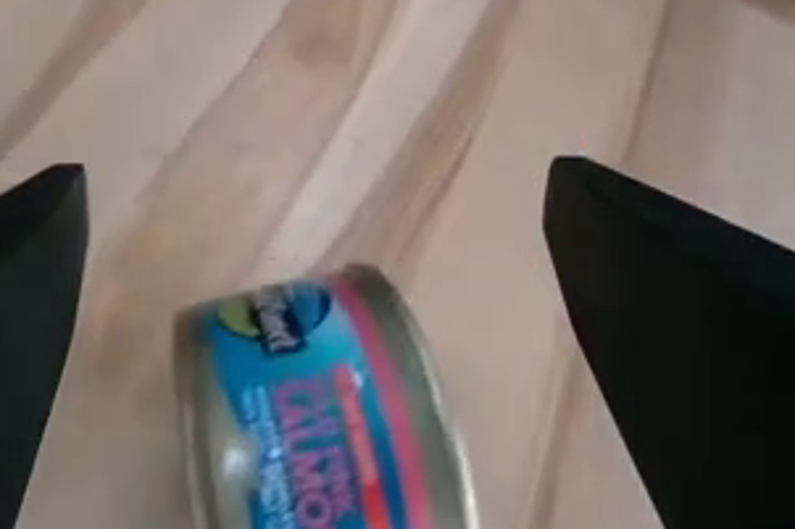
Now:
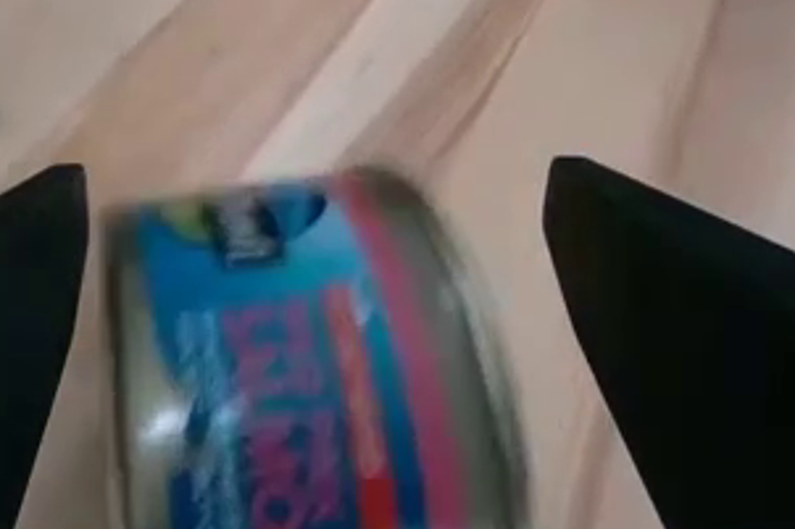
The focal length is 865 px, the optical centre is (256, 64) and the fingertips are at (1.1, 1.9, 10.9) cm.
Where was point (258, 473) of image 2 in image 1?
[299, 496]
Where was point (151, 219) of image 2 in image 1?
[215, 318]
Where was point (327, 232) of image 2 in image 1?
[333, 324]
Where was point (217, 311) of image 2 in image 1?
[266, 386]
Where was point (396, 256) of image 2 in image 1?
[378, 338]
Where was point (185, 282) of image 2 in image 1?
[243, 365]
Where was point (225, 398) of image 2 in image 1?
[275, 444]
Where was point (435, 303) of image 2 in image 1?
[407, 370]
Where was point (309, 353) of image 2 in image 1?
[326, 411]
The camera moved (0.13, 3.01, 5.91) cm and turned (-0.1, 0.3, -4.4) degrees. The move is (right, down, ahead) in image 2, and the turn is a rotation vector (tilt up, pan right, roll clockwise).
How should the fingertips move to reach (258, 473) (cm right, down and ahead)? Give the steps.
Match in image 1: (299, 496)
Lens distortion: small, but the shift is too small to rely on once the turn is undone
Depth: about 9.5 cm
Right of the camera = (x - centre x) * depth / focal length = (258 - 256) * 9.5 / 865 = 0.0 cm
Down from the camera = (y - centre y) * depth / focal length = (473 - 64) * 9.5 / 865 = 4.5 cm
From the fingertips = (right, down, depth) - fingertips = (0.0, 4.5, 9.5) - (1.1, 1.9, 10.9) = (-1.1, 2.6, -1.4) cm
Between the fingers? no
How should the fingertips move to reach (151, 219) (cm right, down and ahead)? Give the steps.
Match in image 1: (215, 318)
Lens distortion: small
Corrected for the turn = (215, 318) rotated by (0.1, -0.3, 4.4) degrees = (191, 312)
Disparity in y = 312 - 219 = 93 px
Pixels from centre = 312 - 64 = 248 px
Depth = (focal length * move down - pixels from centre * move ahead) / disparity = (865 * 3.01 - 248 * 5.91) / 93 = (2603.65 - 1465.68) / 93 = 1137.97 / 93 = 12.2 cm
Right of the camera = (x - centre x) * depth / focal length = (151 - 256) * 12.2 / 865 = -1.5 cm
Down from the camera = (y - centre y) * depth / focal length = (219 - 64) * 12.2 / 865 = 2.2 cm
From the fingertips = (right, down, depth) - fingertips = (-1.5, 2.2, 12.2) - (1.1, 1.9, 10.9) = (-2.6, 0.3, 1.3) cm
Between the fingers? maybe
